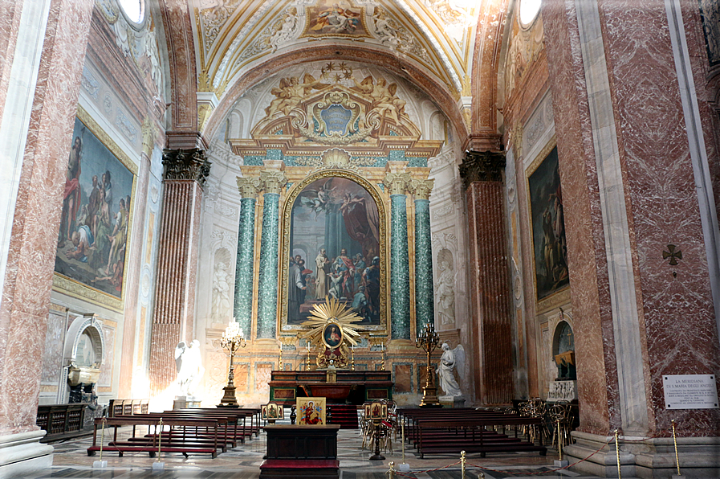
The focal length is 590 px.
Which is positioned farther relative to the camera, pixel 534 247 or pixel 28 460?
pixel 534 247

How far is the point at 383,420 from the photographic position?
345 inches

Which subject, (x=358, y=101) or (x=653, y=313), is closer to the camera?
(x=653, y=313)

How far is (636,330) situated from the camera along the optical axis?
259 inches

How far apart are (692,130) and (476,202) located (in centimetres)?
928

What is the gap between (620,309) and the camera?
6.70m

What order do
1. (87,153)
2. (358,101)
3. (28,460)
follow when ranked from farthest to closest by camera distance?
(358,101) → (87,153) → (28,460)

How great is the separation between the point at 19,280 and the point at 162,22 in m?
11.4

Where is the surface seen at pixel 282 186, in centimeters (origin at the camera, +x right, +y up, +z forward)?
(-239, 166, 1814)

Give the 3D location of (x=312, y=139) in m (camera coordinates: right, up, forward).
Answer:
(-1.51, 3.18, 18.62)

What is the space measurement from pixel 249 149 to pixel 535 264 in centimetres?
956

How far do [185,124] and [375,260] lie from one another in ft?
22.2

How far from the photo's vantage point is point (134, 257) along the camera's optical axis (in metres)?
14.3

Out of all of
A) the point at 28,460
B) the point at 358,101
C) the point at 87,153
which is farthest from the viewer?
the point at 358,101

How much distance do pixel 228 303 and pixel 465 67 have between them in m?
9.58

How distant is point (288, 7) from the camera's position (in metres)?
16.9

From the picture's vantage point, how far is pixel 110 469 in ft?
22.5

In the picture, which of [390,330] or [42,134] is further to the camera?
[390,330]

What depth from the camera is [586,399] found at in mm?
7078

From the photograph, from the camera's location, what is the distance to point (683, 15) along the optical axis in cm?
748

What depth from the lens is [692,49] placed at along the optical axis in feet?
24.1

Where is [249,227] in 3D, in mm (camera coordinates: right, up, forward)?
(-3355, 377, 17719)

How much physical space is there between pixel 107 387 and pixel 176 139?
23.6 feet
